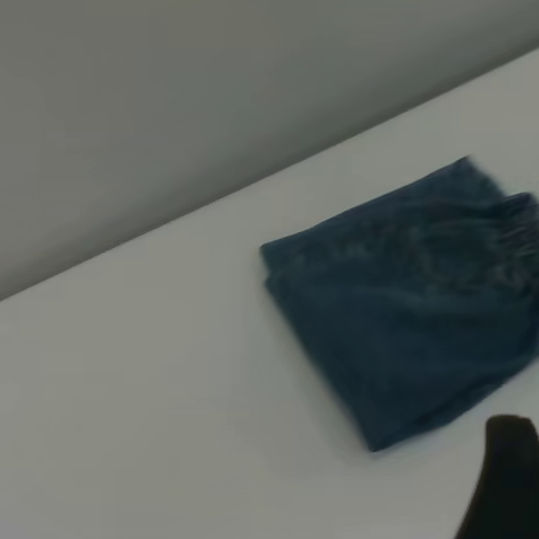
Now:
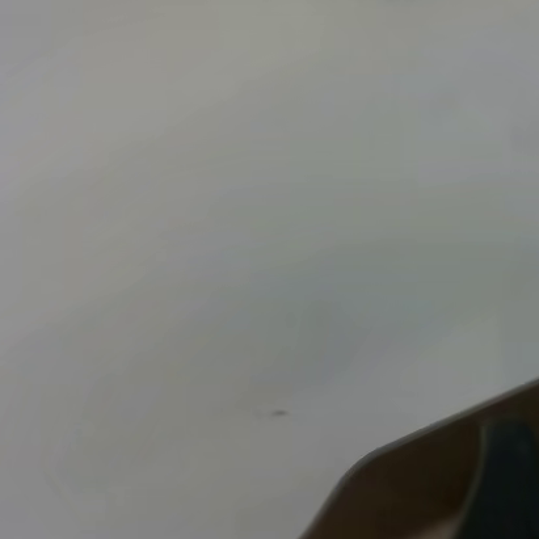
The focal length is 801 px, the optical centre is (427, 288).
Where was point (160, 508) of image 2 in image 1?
out of view
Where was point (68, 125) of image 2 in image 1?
out of view
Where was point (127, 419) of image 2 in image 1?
out of view
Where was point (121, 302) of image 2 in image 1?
out of view
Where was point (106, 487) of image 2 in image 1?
out of view
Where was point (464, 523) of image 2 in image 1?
on the gripper
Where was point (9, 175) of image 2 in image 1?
out of view
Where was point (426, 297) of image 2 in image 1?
out of view
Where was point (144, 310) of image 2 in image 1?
out of view
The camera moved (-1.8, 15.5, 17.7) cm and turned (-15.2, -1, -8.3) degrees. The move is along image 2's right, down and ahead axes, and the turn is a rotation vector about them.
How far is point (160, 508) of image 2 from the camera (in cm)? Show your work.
Match in image 1: out of view, so can't triangulate
Depth by eye ≈ 36.3 cm
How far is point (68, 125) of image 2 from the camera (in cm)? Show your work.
Match in image 1: out of view, so can't triangulate
Depth by eye ≈ 43.6 cm
